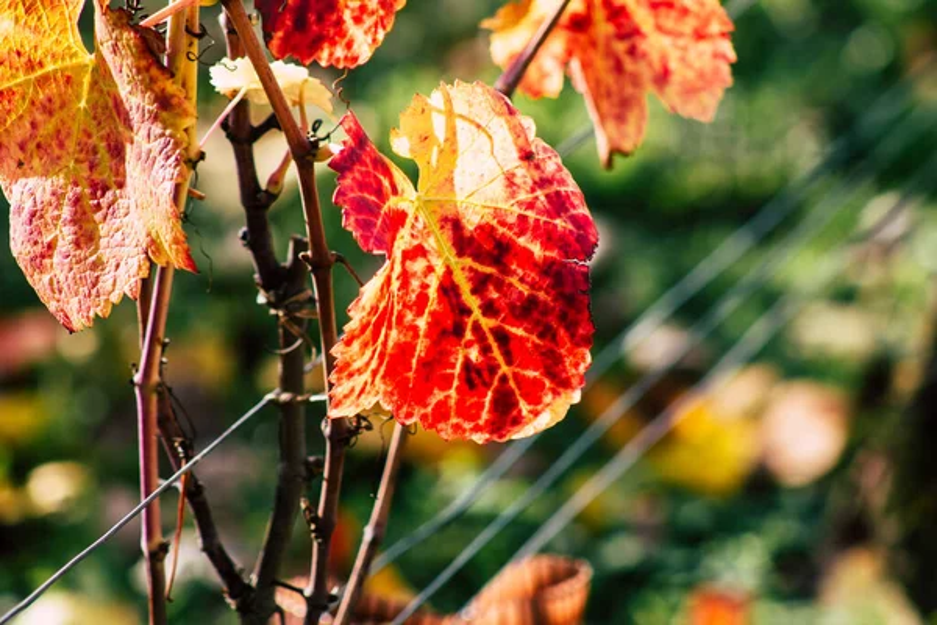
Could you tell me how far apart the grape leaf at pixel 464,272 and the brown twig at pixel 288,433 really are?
About 112 mm.
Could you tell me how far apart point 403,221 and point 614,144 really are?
About 137 mm.
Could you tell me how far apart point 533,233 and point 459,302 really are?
About 29 mm.
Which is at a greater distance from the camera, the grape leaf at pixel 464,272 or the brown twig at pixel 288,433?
the brown twig
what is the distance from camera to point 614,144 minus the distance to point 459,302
Close to 115 mm.
